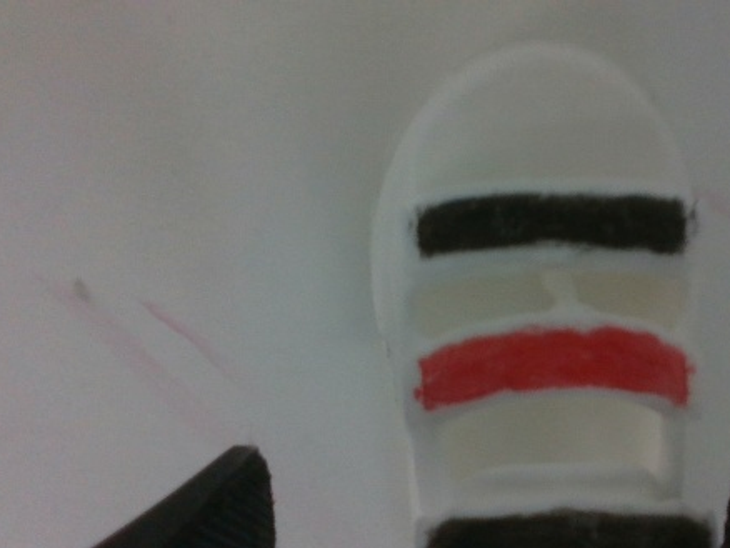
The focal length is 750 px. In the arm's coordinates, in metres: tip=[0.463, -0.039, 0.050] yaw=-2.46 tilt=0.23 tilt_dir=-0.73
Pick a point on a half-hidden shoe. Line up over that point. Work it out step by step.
Half-hidden shoe: pixel (537, 317)
Going straight down, the gripper lands at: (503, 486)
Offset right in the picture ≈ 0.005 m
Offset up in the picture ≈ 0.028 m
Picture right, in the arm's axes = (cos(yaw), sin(yaw)) = (cos(-2.46), sin(-2.46)) = (-0.777, -0.630)
Picture up, in the arm's axes = (-sin(yaw), cos(yaw)) = (0.630, -0.777)
Move = offset right × picture right + offset up × picture up = 0.005 × (-0.777, -0.630) + 0.028 × (0.630, -0.777) = (0.014, -0.025) m
New position = tip + move = (0.463, -0.039) + (0.014, -0.025) = (0.477, -0.064) m
Length of the move = √(0.014² + (-0.025)²) = 0.029 m
Already lined up (within 0.02 m)? 0.029 ≥ 0.02, so no
